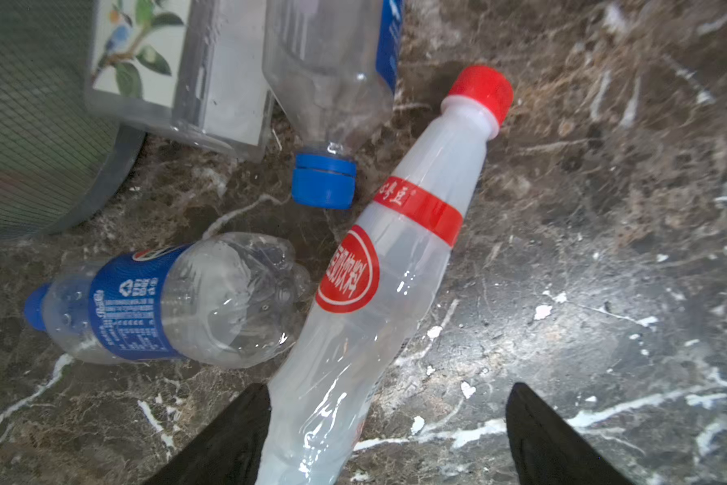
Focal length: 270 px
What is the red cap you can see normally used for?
Sealing a bottle
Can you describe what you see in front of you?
Three plastic bottles, one with a red cap and two with blue caps, lie on a dark marbled surface beside a clear container with a bird picture and part of a grey mesh bin or basket.
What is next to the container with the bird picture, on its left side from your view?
A grey mesh bin or basket
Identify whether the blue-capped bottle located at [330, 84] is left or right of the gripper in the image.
Left
